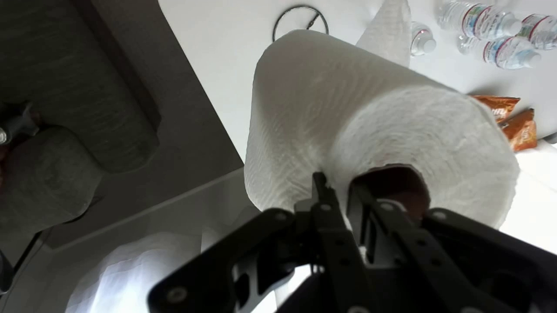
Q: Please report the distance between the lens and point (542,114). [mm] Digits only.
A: 947
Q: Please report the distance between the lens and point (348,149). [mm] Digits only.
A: 156
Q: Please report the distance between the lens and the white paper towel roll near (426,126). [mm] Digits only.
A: 156
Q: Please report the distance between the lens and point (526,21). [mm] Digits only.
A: 672
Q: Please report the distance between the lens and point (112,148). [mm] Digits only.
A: 1085
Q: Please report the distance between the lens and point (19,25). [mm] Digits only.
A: 870
